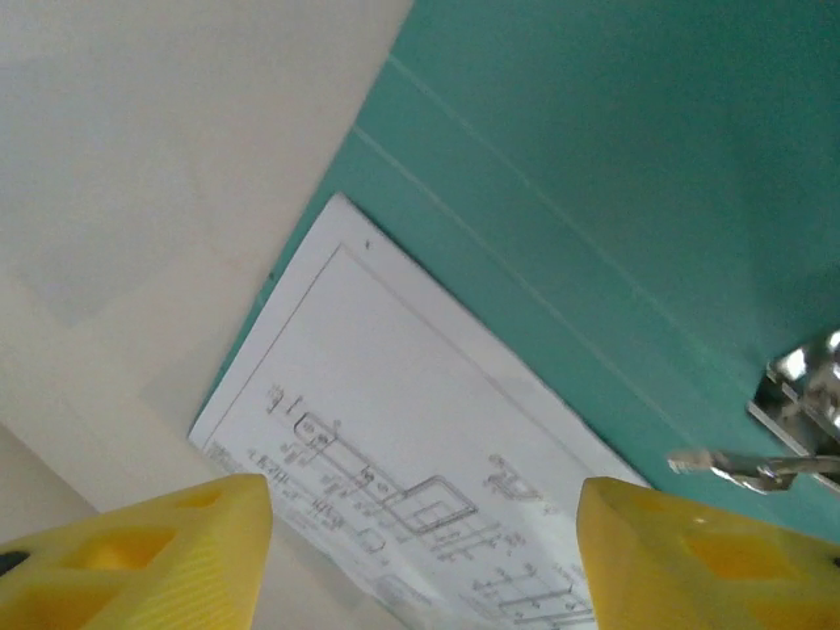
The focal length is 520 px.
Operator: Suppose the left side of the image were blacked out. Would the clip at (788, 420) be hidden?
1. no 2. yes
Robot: 1
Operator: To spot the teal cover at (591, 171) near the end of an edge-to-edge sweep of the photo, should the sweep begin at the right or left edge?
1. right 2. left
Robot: 2
